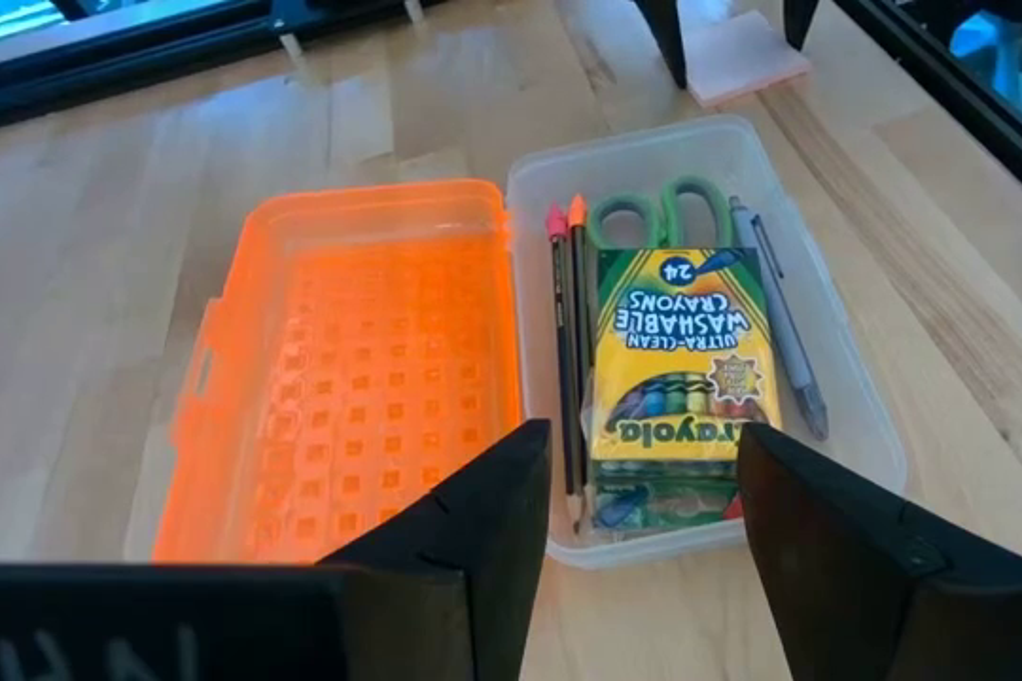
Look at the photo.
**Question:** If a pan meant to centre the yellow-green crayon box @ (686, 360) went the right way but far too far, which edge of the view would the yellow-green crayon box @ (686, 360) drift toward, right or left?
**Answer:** left

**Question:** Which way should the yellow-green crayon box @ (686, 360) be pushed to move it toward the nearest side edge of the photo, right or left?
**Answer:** right

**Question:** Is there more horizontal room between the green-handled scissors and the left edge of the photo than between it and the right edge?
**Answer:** yes

